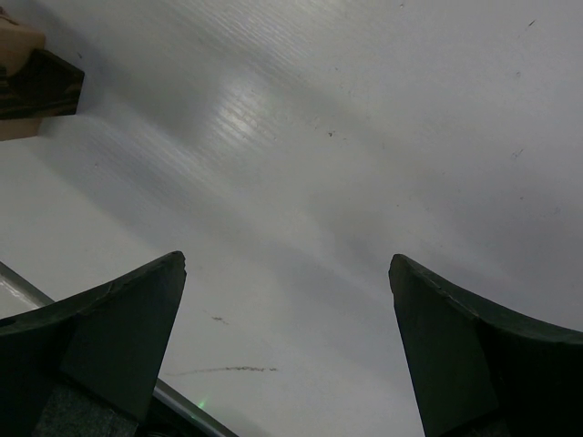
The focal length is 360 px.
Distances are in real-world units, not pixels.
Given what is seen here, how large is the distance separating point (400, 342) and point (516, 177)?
12.2 cm

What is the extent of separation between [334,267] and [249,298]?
0.219ft

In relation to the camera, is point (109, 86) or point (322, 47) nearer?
point (322, 47)

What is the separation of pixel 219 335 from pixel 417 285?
0.195 metres

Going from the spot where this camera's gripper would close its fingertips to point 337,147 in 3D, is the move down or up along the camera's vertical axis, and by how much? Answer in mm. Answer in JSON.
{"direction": "up", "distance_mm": 57}

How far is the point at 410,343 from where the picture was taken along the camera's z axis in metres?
0.121

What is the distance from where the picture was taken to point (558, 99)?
0.553ft

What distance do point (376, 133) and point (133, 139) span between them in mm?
153

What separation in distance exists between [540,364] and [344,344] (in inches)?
7.83

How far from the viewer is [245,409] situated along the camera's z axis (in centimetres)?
28.7

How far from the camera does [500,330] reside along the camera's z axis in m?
0.071

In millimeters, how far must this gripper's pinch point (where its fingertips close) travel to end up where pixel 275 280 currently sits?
94

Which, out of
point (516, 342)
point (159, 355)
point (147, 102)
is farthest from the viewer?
point (147, 102)

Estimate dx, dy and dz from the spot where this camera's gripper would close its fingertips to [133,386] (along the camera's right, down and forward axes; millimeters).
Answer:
(-44, 32, -43)

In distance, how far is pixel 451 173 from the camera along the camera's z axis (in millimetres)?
191

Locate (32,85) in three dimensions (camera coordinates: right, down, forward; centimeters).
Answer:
(-15.4, -7.6, 20.5)

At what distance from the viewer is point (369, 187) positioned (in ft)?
0.668

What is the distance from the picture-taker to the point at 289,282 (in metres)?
0.238

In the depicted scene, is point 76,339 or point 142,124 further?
point 142,124

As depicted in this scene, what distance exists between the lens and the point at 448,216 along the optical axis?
0.651 ft

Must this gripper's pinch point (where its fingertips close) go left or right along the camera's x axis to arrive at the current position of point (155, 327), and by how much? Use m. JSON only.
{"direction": "left", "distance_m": 0.043}

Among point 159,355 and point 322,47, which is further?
point 322,47

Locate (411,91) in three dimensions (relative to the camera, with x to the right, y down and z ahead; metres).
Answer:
(0.057, -0.064, 0.183)

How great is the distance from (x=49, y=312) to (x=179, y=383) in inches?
9.66

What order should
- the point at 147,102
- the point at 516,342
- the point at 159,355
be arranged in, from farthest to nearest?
the point at 147,102
the point at 159,355
the point at 516,342

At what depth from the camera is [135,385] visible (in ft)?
0.349

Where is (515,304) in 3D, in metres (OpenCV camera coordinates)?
(0.125, 0.051, 0.206)
